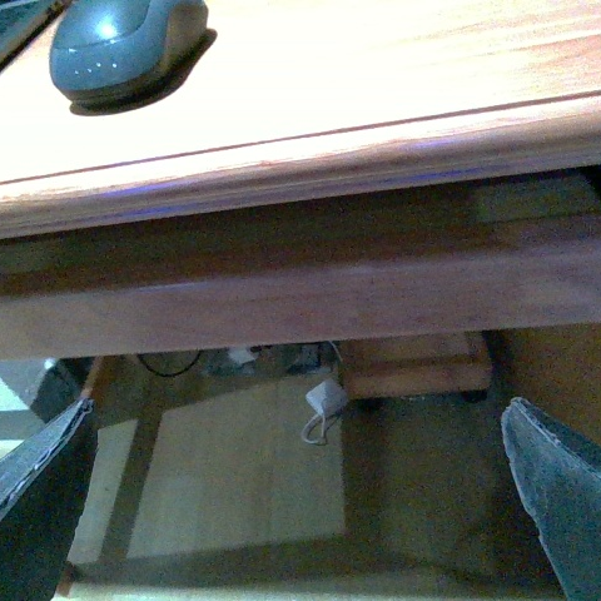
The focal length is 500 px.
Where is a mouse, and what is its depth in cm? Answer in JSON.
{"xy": [118, 49], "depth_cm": 20.9}
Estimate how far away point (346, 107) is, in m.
0.17
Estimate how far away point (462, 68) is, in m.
0.17
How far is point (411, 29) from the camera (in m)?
0.21
